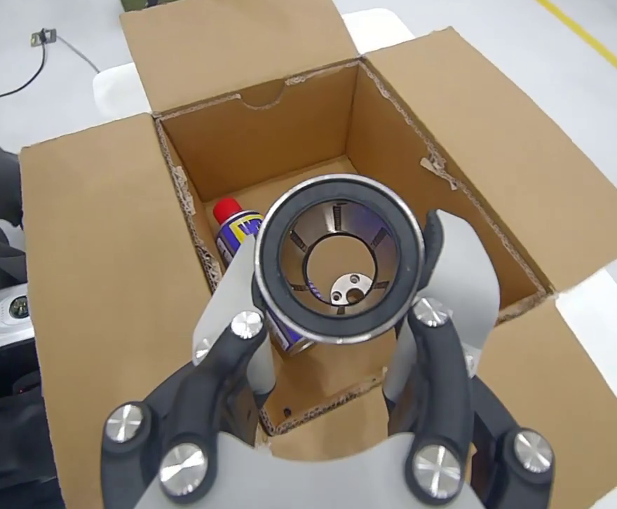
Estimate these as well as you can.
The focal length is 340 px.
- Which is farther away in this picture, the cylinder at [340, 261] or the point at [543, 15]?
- It would be the point at [543, 15].
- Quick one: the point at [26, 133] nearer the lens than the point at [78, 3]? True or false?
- true
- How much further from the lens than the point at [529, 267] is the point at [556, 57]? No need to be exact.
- by 139 cm
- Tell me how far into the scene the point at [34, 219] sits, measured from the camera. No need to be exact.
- 27 cm.
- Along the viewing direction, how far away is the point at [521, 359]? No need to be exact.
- It's roughly 23 cm from the lens.
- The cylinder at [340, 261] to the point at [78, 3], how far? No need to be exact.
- ~204 cm
